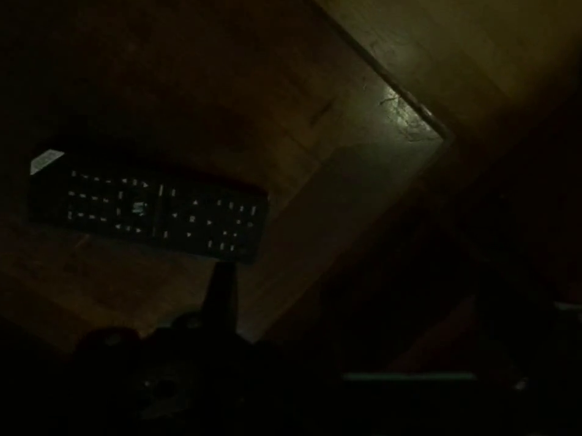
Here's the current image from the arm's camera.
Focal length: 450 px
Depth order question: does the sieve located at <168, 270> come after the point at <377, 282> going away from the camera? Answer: I can't tell, because I don't see any sieve.
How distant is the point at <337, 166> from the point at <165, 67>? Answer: 5.5 inches
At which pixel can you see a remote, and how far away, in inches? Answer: <151, 198>, 12.0 inches
